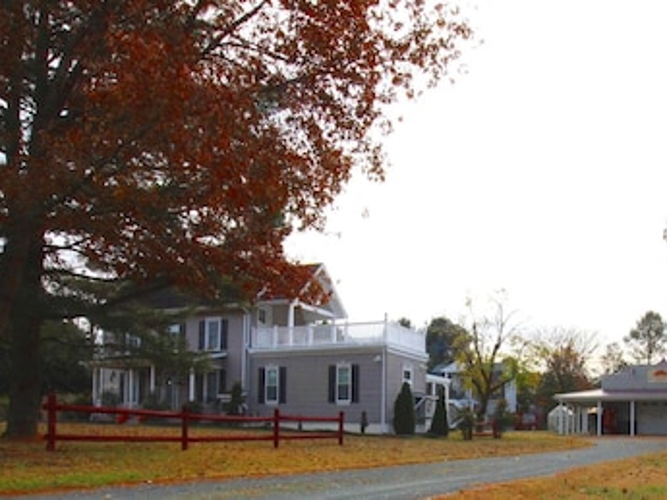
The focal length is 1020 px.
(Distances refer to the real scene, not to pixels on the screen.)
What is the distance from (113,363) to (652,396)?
28559mm

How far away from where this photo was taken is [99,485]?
13428 millimetres

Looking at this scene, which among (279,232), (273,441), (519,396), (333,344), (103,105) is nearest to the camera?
(103,105)

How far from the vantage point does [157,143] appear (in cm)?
1573

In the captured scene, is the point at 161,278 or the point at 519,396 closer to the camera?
the point at 161,278

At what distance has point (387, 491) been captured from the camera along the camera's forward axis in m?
12.8

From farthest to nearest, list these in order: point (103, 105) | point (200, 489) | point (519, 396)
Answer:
point (519, 396) → point (103, 105) → point (200, 489)

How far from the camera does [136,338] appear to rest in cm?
2829

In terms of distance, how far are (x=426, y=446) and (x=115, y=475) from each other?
14.3m

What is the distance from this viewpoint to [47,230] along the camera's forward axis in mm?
18583

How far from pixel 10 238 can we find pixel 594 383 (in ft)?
207

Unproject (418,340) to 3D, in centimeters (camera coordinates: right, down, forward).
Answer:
(355, 379, 4240)

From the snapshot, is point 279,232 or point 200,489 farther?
point 279,232

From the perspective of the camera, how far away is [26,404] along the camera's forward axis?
2381 cm

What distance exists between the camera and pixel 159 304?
42876 mm

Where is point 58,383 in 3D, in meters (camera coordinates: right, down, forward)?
(-11.45, 5.57, 43.02)

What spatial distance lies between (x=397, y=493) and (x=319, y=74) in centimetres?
843

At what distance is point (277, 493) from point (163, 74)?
6.41 meters

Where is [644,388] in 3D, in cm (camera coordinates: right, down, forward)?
(1633, 730, 5296)

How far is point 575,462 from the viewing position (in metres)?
21.5

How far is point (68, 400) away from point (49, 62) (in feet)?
106

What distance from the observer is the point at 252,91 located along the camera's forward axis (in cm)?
1693
